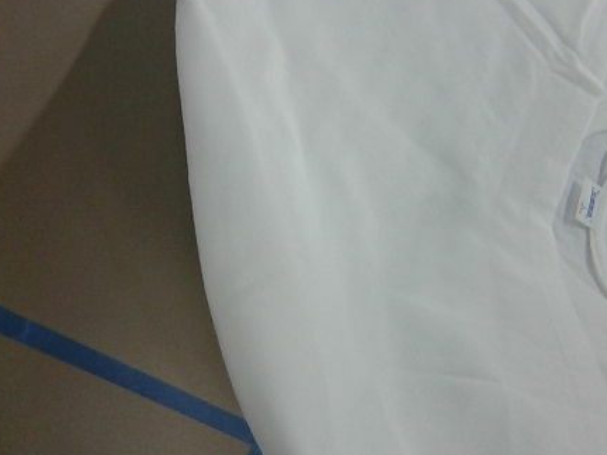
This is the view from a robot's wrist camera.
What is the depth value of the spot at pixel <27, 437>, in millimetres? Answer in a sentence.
Along the camera's viewing axis, the spot at pixel <27, 437> is 290 millimetres out.
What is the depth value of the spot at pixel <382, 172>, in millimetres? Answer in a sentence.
Along the camera's viewing axis, the spot at pixel <382, 172> is 366 millimetres out.
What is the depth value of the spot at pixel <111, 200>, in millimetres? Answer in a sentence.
Along the camera's viewing axis, the spot at pixel <111, 200> is 296 millimetres out.
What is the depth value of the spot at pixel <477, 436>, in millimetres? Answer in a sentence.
Along the camera's viewing axis, the spot at pixel <477, 436> is 395 millimetres out.
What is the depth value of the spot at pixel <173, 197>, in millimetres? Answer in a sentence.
Along the camera's viewing axis, the spot at pixel <173, 197> is 310 millimetres out.
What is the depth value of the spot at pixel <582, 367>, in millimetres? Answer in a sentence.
Along the camera's viewing axis, the spot at pixel <582, 367> is 450 millimetres out.
